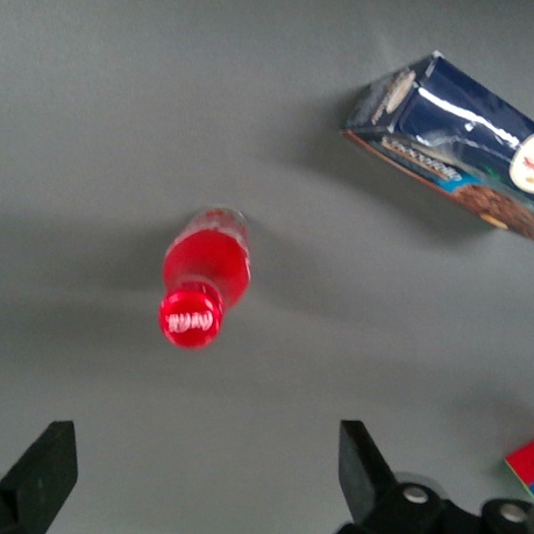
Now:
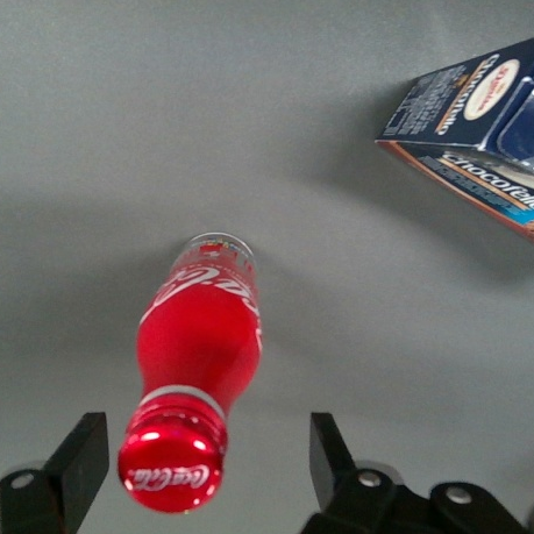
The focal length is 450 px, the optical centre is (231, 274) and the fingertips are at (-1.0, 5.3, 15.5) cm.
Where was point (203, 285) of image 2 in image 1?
[209, 230]
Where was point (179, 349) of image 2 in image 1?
[194, 259]
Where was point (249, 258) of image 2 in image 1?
[244, 223]
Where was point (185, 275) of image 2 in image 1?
[196, 226]
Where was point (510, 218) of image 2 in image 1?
[441, 188]
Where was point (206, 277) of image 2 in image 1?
[211, 226]
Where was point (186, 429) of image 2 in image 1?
[199, 293]
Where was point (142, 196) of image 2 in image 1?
[161, 177]
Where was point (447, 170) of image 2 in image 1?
[389, 152]
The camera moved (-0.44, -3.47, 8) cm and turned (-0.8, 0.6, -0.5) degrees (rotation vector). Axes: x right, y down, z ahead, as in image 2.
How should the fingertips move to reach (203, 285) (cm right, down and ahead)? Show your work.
Match in image 1: (209, 230)
Lens distortion: small
Without the rotation = (209, 230) rotated by (0.8, -0.6, 0.5) degrees = (205, 223)
Shift in y = 223 − 285 = -62 px
Pixels from centre = 223 − 274 = -51 px
Depth = (focal length × move down − pixels from centre × move ahead) ÷ shift = (450 × (-3.47) − (-51) × 8) ÷ (-62) = (-1561.5 − (-408)) ÷ (-62) = -1153.5 ÷ (-62) = 18.6 cm
Right of the camera = (x − centre x) × depth ÷ focal length = (203 − 231) × 18.6 ÷ 450 = -1.2 cm
Down from the camera = (y − centre y) × depth ÷ focal length = (285 − 274) × 18.6 ÷ 450 = 0.5 cm
Offset = (right, down, depth) − fingertips = (-1.2, 0.5, 18.6) − (-1.0, 5.3, 15.5) = (-0.2, -4.8, 3.1) cm
Between the fingers? no
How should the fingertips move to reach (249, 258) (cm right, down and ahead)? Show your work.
Match in image 1: (244, 223)
Lens distortion: small
Without the rotation = (244, 223) rotated by (0.8, -0.6, 0.5) degrees = (240, 217)
Shift in y = 217 − 258 = -41 px
Pixels from centre = 217 − 274 = -57 px
Depth = (focal length × move down − pixels from centre × move ahead) ÷ shift = (450 × (-3.47) − (-57) × 8) ÷ (-41) = (-1561.5 − (-456)) ÷ (-41) = -1105.5 ÷ (-41) = 27.0 cm
Right of the camera = (x − centre x) × depth ÷ focal length = (249 − 231) × 27.0 ÷ 450 = 1.1 cm
Down from the camera = (y − centre y) × depth ÷ focal length = (258 − 274) × 27.0 ÷ 450 = -1.0 cm
Offset = (right, down, depth) − fingertips = (1.1, -1.0, 27.0) − (-1.0, 5.3, 15.5) = (2.1, -6.3, 11.5) cm
Between the fingers? no
